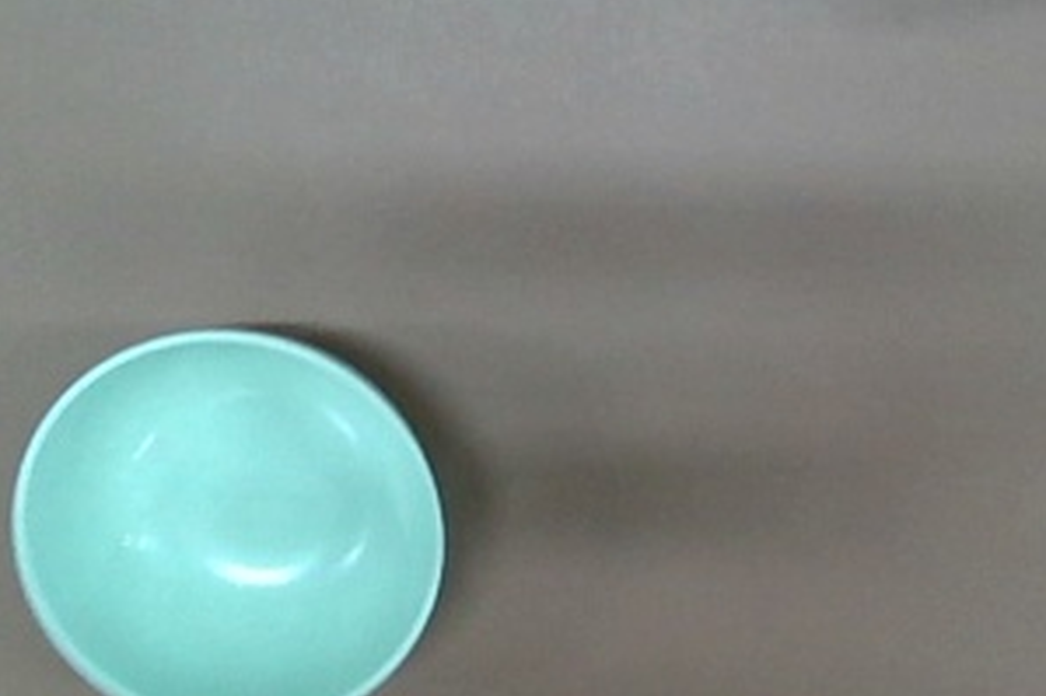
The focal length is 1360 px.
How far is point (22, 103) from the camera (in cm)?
44.2
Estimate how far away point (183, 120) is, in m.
0.444
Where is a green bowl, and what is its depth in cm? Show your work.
Position in the image: (229, 505)
Edge pixels: (15, 531), (442, 531)
Size in pixels = 442 - 15 = 427 px
Real size ~ 13.5 cm
Depth = focal length * real size / size in pixels = 1360 * 13.5 / 427 = 43.0 cm
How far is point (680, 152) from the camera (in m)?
0.448
